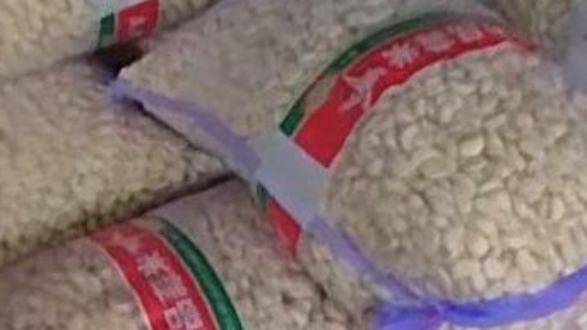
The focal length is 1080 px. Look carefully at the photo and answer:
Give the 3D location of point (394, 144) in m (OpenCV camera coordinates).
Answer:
(0.098, -0.020, 1.061)

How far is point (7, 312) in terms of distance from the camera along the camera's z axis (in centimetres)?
114.5

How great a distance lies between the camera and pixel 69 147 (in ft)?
4.266

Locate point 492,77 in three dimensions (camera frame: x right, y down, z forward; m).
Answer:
(0.195, -0.086, 1.084)

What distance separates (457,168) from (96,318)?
1.307 ft

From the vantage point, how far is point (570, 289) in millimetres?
1103

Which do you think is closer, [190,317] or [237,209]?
[190,317]

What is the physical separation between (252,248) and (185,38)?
29.9cm

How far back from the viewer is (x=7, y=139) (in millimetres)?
1337

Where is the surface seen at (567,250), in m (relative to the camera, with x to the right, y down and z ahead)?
(0.263, 0.083, 1.062)

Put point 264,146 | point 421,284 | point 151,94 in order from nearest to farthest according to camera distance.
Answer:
point 421,284, point 264,146, point 151,94

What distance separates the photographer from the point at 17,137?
4.370 feet

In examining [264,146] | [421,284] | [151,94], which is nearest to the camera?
[421,284]

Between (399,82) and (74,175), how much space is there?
1.468 feet

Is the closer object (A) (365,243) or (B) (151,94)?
(A) (365,243)

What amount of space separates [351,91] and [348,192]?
102 millimetres

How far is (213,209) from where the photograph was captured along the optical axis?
1253mm

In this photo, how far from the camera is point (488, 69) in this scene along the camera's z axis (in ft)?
3.579

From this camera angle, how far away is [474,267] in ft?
3.375

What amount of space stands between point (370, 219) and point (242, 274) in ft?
0.536

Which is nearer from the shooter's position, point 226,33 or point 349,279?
point 349,279

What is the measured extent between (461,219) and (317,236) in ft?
0.517

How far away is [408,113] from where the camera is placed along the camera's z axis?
1.071 metres
